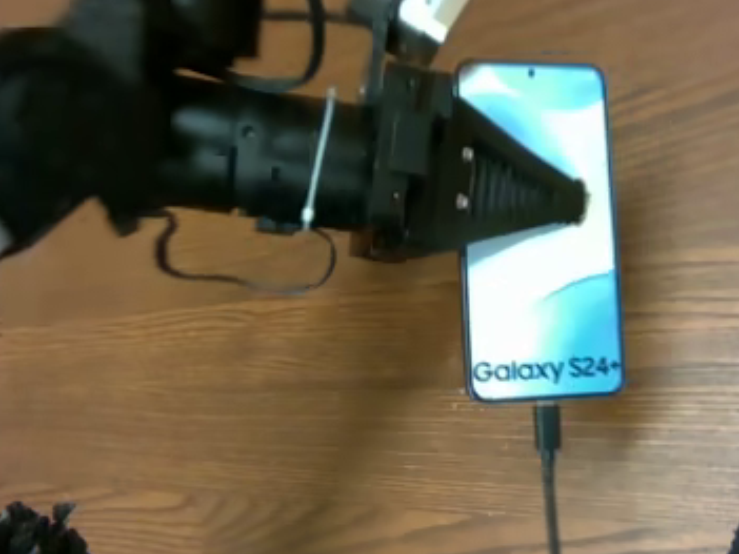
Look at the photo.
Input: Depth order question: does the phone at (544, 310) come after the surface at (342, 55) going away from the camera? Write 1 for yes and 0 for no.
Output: 0
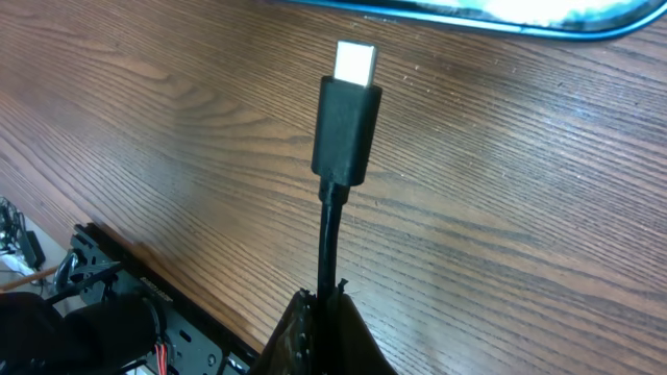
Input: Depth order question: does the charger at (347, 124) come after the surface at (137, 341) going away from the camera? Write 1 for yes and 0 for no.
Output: 0
